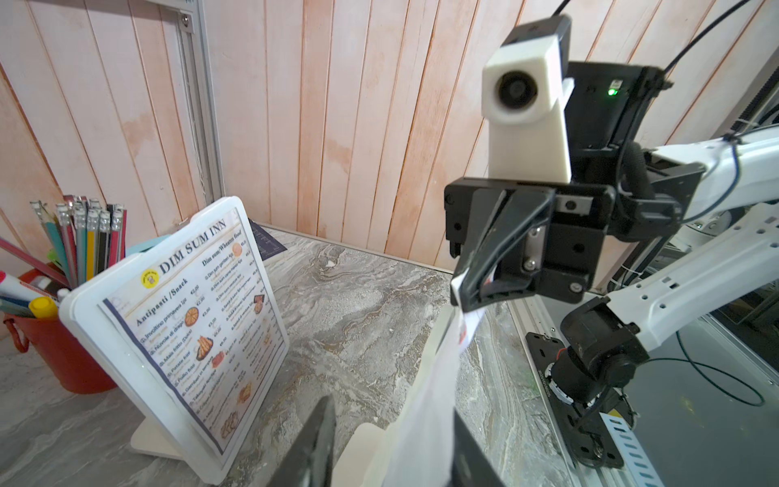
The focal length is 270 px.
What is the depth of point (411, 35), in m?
0.500
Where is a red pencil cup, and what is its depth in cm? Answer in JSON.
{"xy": [82, 378], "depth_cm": 29.0}
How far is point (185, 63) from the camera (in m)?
0.531
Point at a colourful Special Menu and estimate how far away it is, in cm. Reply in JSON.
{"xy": [196, 315], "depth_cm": 23.6}
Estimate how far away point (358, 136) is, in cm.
59.4
